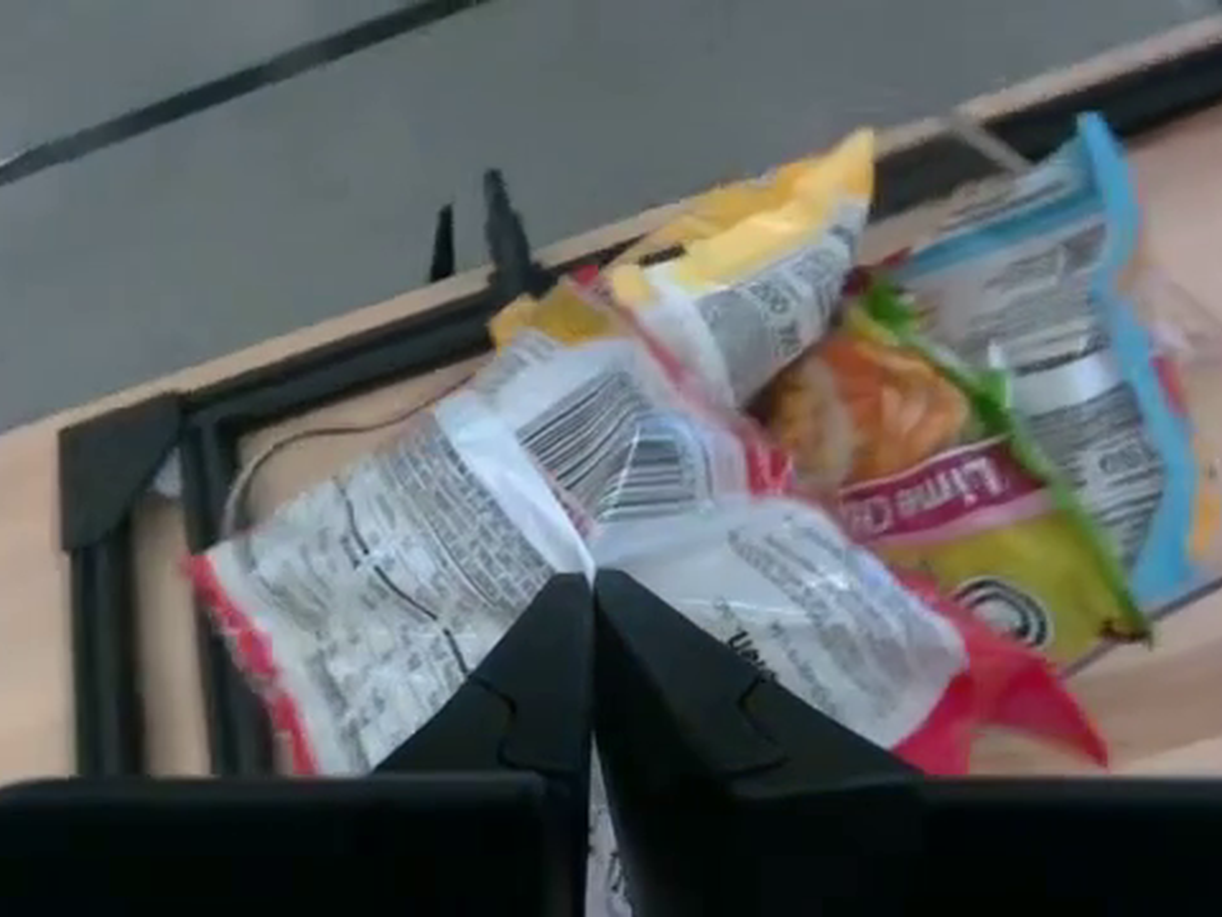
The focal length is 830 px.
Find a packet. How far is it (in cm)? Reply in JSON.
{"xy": [1022, 278], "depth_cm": 21.7}
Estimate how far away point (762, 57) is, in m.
1.572
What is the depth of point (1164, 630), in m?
0.280
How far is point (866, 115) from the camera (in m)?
1.471
